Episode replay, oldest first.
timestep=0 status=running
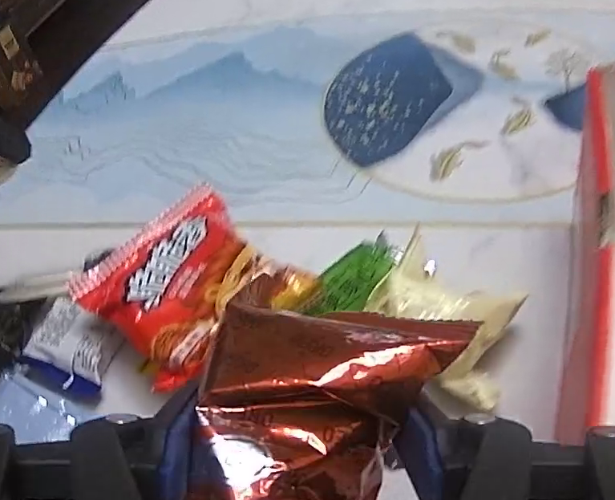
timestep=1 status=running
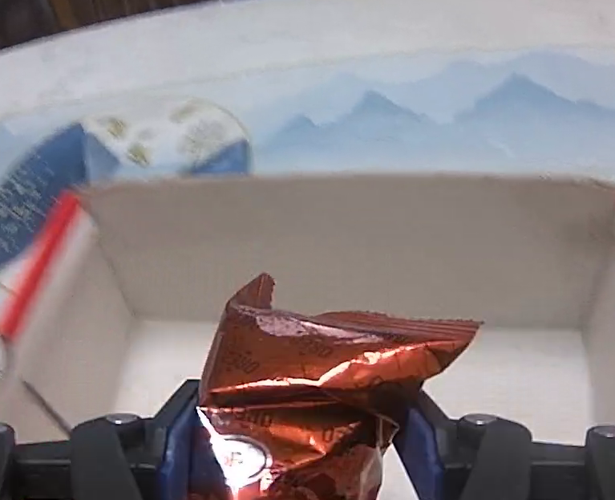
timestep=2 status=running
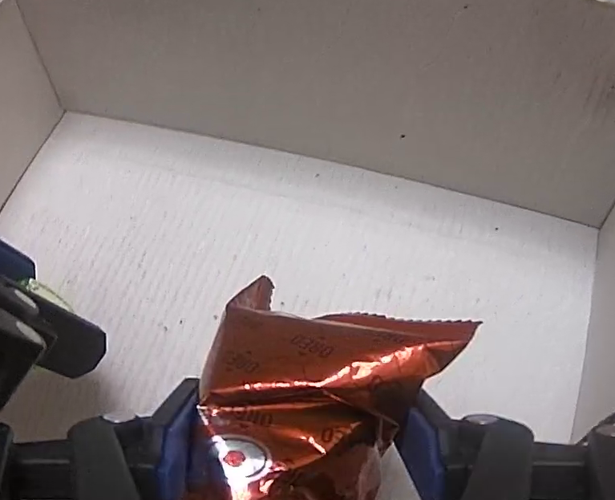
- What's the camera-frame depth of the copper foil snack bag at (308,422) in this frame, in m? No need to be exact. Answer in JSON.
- {"answer_m": 0.12}
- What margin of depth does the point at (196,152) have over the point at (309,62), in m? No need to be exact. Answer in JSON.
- {"answer_m": 0.05}
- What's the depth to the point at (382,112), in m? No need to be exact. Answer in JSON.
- {"answer_m": 0.23}
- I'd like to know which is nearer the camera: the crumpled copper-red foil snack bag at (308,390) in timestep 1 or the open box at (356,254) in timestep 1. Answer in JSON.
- {"answer": "crumpled copper-red foil snack bag"}
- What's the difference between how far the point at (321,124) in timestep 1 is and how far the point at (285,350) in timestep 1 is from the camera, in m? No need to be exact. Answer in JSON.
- {"answer_m": 0.36}
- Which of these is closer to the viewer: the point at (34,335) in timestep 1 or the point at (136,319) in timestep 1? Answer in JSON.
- {"answer": "point at (34,335) in timestep 1"}
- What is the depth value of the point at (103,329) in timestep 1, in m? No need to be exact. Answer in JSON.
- {"answer_m": 0.32}
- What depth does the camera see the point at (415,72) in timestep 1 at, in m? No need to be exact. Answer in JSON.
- {"answer_m": 0.52}
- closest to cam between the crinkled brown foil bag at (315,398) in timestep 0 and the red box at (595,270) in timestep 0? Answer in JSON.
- {"answer": "crinkled brown foil bag"}
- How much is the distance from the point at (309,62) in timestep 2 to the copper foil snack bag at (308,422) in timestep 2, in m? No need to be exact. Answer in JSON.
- {"answer_m": 0.15}
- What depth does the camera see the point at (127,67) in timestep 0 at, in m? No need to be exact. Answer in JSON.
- {"answer_m": 0.60}
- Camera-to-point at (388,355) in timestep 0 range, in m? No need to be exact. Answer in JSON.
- {"answer_m": 0.12}
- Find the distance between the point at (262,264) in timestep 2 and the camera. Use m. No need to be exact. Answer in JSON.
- {"answer_m": 0.24}
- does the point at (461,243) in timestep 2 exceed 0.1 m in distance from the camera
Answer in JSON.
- {"answer": true}
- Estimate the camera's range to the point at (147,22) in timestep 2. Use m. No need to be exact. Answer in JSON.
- {"answer_m": 0.23}
